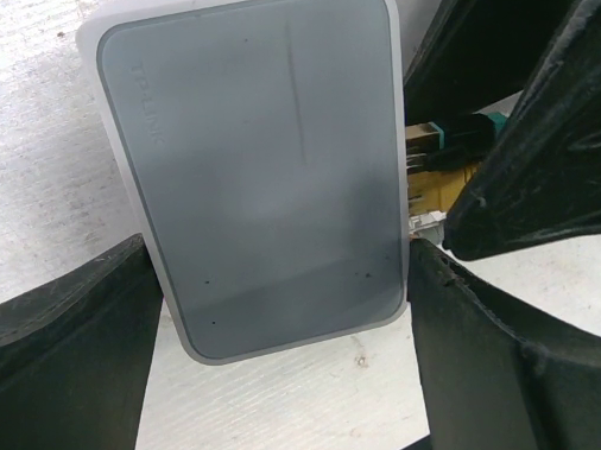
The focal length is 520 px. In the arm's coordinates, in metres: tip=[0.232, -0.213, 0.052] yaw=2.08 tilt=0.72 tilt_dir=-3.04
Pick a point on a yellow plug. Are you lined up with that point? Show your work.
Yellow plug: pixel (441, 188)
Going straight down, the gripper lands at: (282, 246)
Gap right in the image ≈ 0.042 m
Gap up in the image ≈ 0.018 m
Image right, in the arm's axes = (cos(yaw), sin(yaw)) = (cos(2.08), sin(2.08)) = (-0.487, 0.873)
Image up, in the arm's axes = (-sin(yaw), cos(yaw)) = (-0.873, -0.487)
Move = gap right × image right + gap up × image up = 0.042 × (-0.487, 0.873) + 0.018 × (-0.873, -0.487) = (-0.036, 0.028) m
Target = tip + move = (0.232, -0.213) + (-0.036, 0.028) = (0.196, -0.185) m
Distance to move = √((-0.036)² + 0.028²) = 0.046 m
Lined up (within 0.02 m)? 0.046 ≥ 0.02, so no
